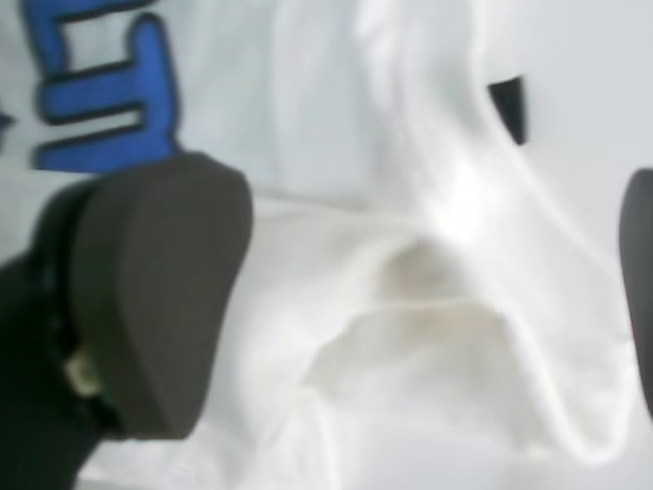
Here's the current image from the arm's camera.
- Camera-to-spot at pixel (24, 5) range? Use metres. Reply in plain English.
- Around 0.282 m.
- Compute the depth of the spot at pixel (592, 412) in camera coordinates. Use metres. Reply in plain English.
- Somewhere near 0.167 m.
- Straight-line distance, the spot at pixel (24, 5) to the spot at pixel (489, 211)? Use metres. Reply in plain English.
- Roughly 0.214 m.
